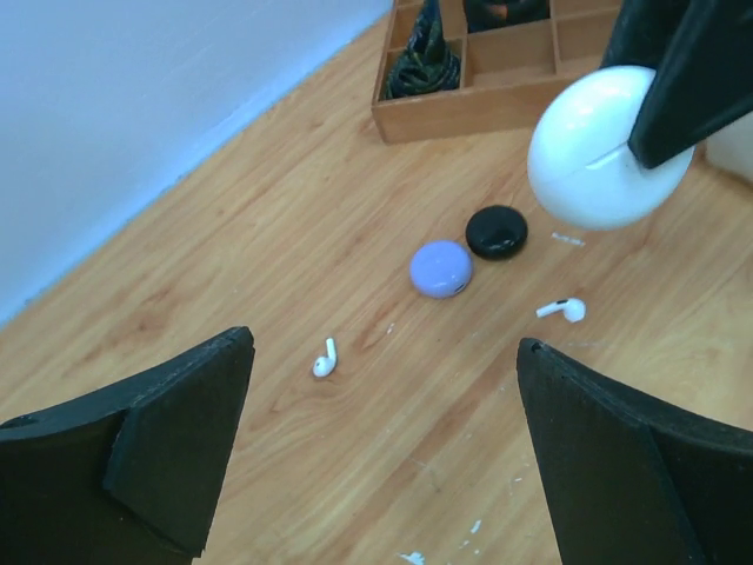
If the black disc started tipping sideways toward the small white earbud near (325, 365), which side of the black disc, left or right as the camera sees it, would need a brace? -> Left.
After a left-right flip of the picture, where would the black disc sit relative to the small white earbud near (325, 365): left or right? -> Left.
